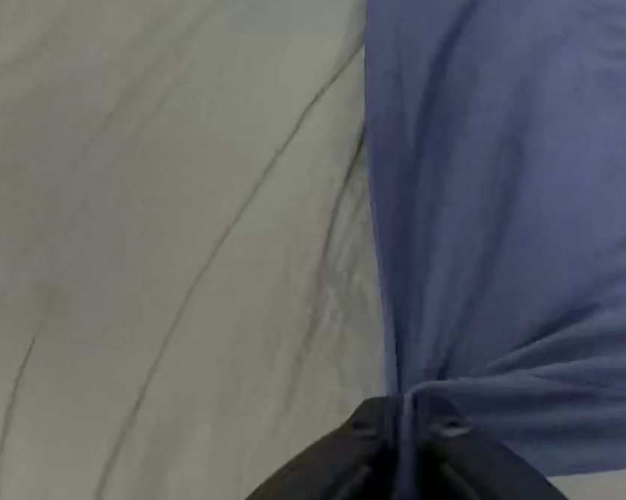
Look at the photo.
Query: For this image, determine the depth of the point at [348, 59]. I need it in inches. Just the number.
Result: 8.6
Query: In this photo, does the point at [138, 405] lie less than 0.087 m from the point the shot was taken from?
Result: No.
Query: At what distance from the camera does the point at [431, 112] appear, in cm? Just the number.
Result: 21.0
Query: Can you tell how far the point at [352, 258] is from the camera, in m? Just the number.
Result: 0.186
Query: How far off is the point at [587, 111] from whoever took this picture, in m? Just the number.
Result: 0.210
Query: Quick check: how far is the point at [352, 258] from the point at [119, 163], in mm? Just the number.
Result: 125
